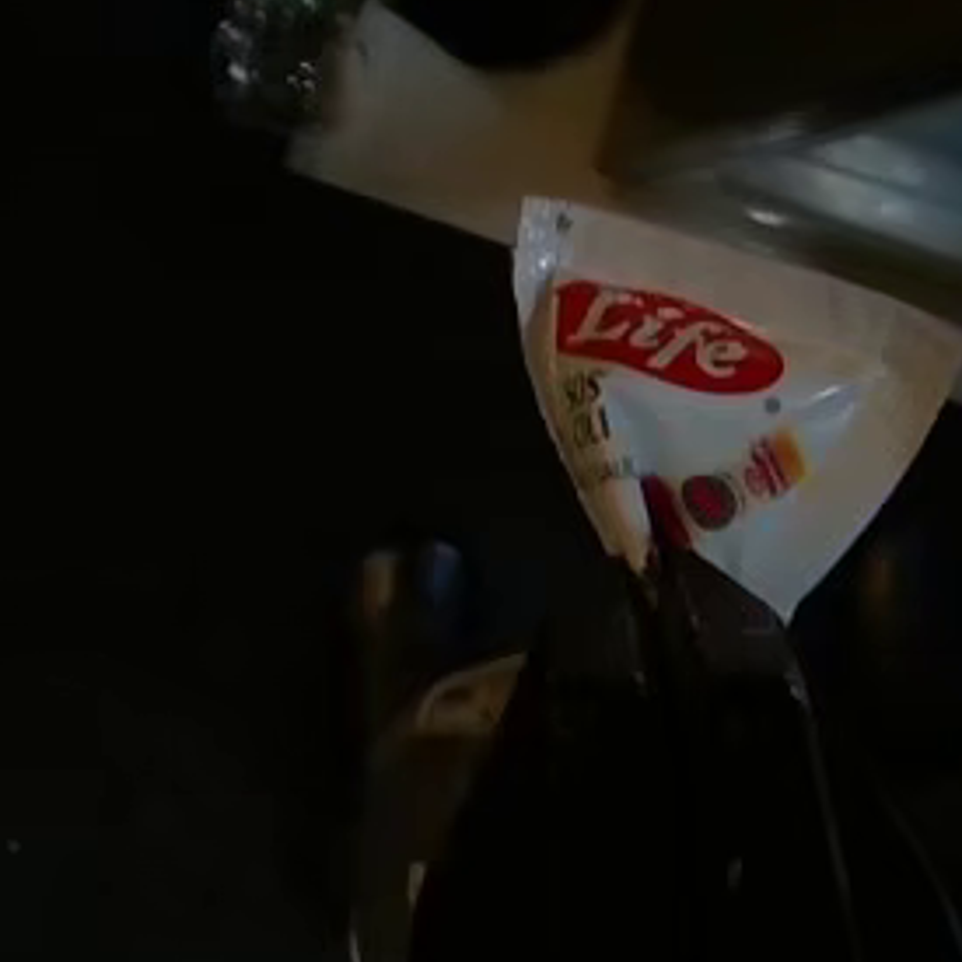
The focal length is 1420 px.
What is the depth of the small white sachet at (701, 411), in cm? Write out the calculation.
Actual span ~ 3.4 cm
Edges: (524, 351), (901, 480)
Span in the image = sqrt((901 - 524)**2 + (480 - 351)**2) = 398 px
Distance = focal length * actual span / span in the image = 1420 * 3.4 / 398 = 12.1 cm
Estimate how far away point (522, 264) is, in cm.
12.3
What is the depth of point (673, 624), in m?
0.090
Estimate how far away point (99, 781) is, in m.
0.570
